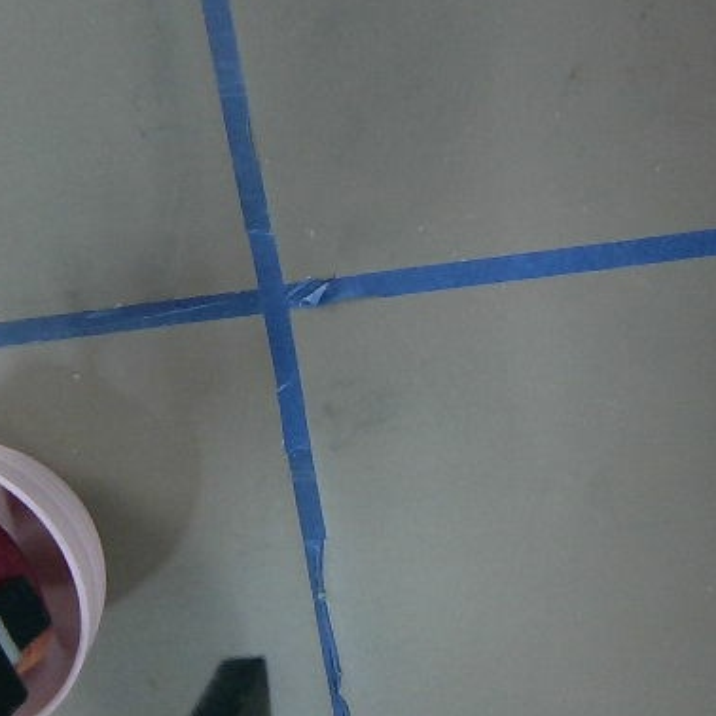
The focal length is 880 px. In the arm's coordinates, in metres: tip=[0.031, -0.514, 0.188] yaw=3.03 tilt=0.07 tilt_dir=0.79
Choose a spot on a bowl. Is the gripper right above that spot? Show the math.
Bowl: at (21, 495)
Where the gripper would land: (522, 429)
Offset right in the picture ≈ -0.169 m
Offset up in the picture ≈ -0.008 m
Picture right, in the arm's axes = (cos(yaw), sin(yaw)) = (cos(3.03), sin(3.03)) = (-0.994, 0.111)
Picture up, in the arm's axes = (-sin(yaw), cos(yaw)) = (-0.111, -0.994)
Move = offset right * picture right + offset up * picture up = -0.169 * (-0.994, 0.111) + (-0.008) * (-0.111, -0.994) = (0.169, -0.011) m
Goal = tip + move = (0.031, -0.514) + (0.169, -0.011) = (0.200, -0.525) m
Distance to move = sqrt(0.169^2 + (-0.011)^2) = 0.169 m
Lined up (within 0.02 m)? 0.169 >= 0.02, so no
